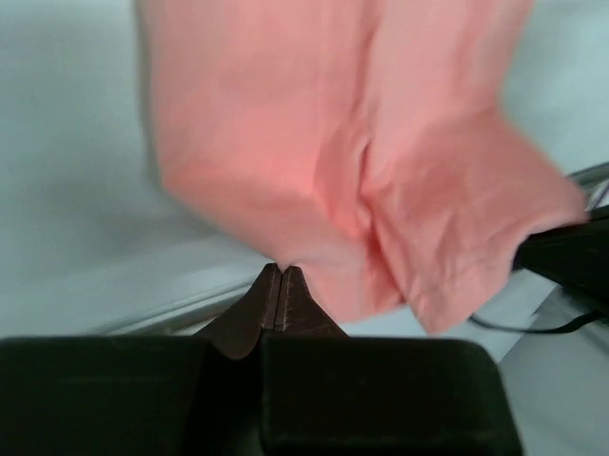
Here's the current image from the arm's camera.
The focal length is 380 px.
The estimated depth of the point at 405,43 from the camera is 193 millimeters.
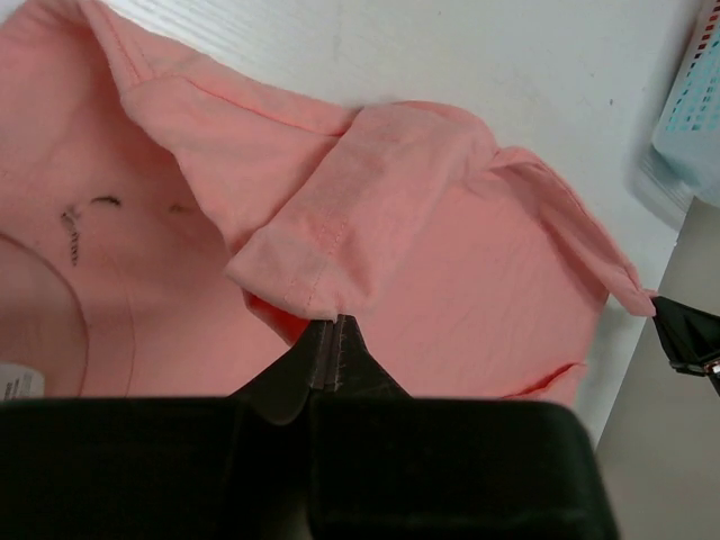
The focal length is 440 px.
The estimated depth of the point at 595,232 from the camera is 423 millimeters.
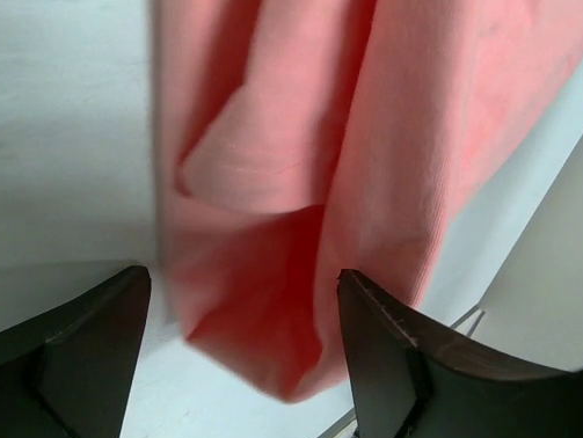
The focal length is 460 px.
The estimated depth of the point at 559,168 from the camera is 640 millimeters.
